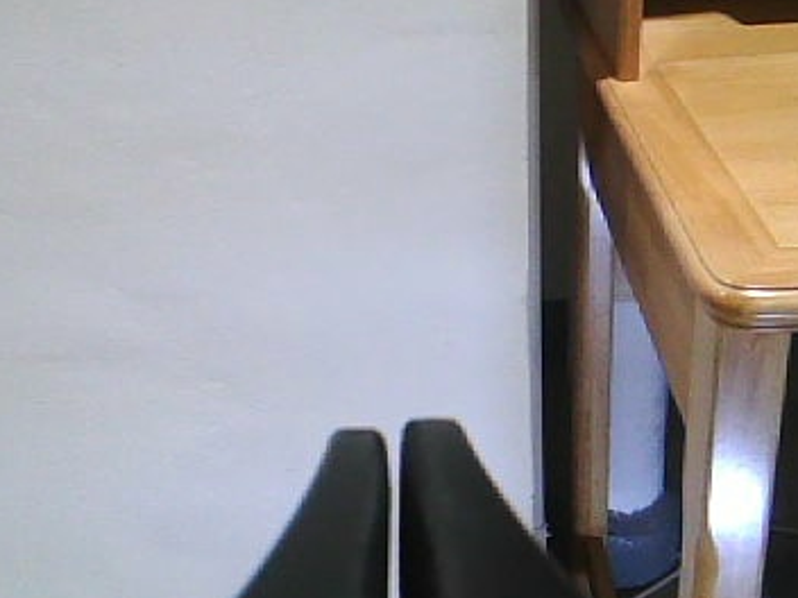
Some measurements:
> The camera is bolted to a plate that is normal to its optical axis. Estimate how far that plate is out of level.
58°
